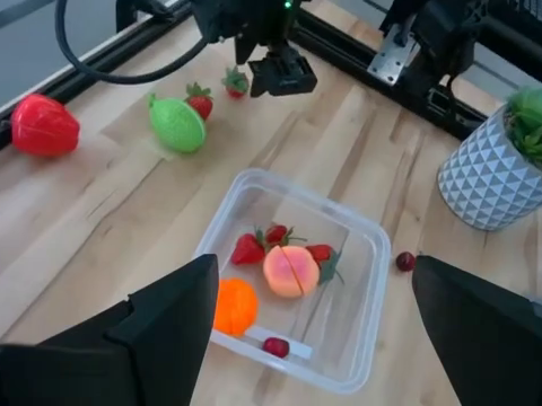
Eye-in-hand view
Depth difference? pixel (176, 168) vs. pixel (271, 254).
by 66 millimeters
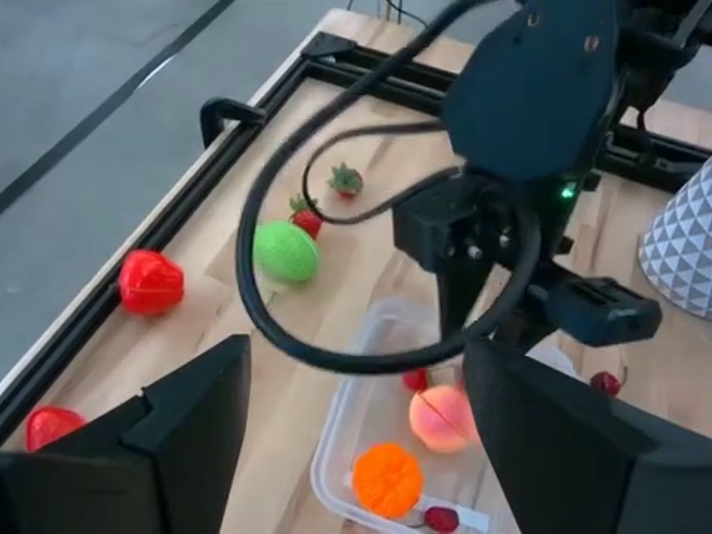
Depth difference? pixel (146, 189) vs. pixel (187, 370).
by 1531 millimeters
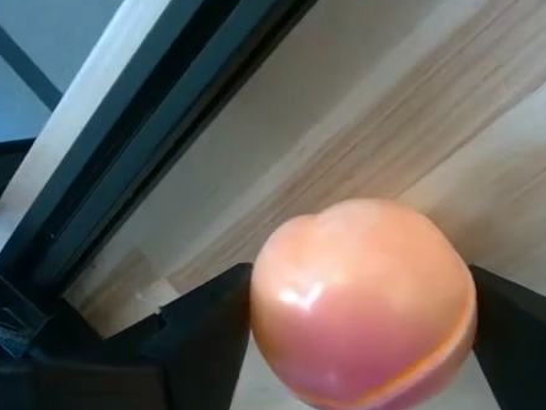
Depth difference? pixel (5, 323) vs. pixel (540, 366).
by 73 millimeters
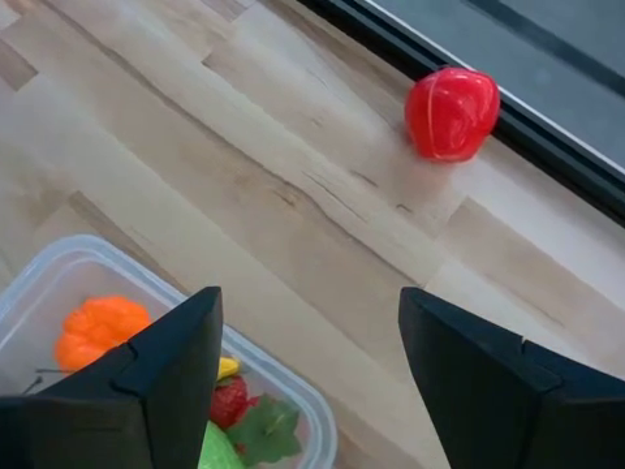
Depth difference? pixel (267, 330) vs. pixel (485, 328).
by 180 millimeters
